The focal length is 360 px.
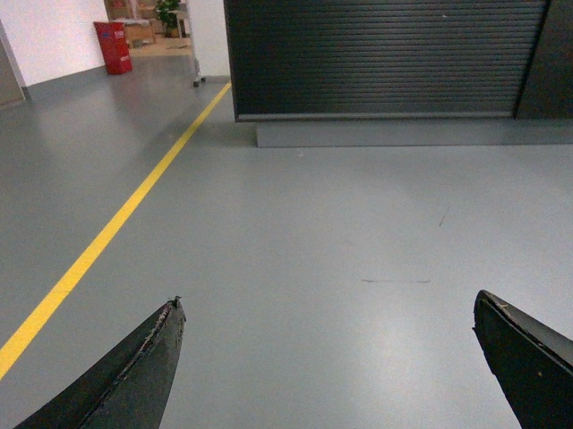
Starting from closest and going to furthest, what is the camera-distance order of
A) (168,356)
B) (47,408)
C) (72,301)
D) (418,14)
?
(47,408) < (168,356) < (72,301) < (418,14)

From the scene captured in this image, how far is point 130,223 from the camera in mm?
1259

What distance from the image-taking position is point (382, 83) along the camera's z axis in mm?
1717

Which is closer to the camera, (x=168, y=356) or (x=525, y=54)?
(x=168, y=356)

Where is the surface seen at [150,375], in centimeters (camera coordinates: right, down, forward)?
(-3.2, 3.4, 8.1)

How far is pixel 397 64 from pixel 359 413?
5.009 feet

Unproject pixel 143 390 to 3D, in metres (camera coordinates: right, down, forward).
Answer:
(-0.033, 0.036, 0.078)

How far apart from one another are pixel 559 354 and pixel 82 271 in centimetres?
117.6

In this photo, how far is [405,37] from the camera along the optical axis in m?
1.619

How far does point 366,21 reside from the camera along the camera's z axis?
1.585 meters

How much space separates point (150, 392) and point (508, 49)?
2.039m

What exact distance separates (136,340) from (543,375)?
0.088m

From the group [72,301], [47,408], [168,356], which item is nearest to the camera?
[47,408]

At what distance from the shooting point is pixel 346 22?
5.209 feet

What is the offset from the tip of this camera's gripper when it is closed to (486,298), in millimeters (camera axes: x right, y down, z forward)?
(41, -3, -8)

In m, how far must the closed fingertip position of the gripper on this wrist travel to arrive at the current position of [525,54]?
2.042

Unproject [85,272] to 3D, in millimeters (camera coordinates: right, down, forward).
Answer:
(-597, 142, 1035)

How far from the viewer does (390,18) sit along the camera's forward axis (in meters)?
1.577

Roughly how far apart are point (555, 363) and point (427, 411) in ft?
2.324

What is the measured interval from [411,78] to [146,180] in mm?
1301

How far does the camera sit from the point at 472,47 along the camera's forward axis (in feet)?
5.377

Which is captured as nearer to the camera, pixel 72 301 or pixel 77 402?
pixel 77 402

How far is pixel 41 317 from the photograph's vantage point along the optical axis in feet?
2.926

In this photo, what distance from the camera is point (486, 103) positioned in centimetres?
176.0

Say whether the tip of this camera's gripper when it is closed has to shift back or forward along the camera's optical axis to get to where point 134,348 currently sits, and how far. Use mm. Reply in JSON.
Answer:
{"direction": "back", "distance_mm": 21}

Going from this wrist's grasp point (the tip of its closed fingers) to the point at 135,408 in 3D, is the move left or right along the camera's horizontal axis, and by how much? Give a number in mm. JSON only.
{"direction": "left", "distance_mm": 42}
